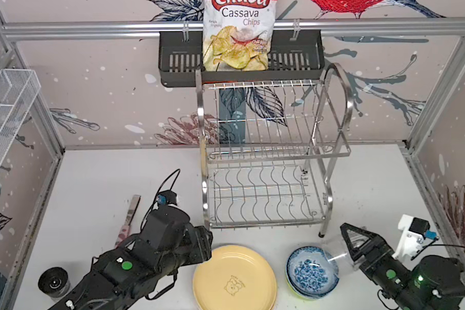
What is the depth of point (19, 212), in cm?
111.9
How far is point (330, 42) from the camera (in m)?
1.009
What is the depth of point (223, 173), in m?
1.096
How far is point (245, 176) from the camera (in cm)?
109.3
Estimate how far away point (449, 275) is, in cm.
56.7
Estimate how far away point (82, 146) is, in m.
1.270
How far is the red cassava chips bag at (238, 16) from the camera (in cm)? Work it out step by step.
Edges: (203, 16), (274, 16)
True size ≈ 16.5 cm
Size in the image = 274 − 203 = 71 px
Focal length ≈ 370 px
Depth = focal length × true size / size in the image = 370 × 16.5 / 71 = 86.0 cm
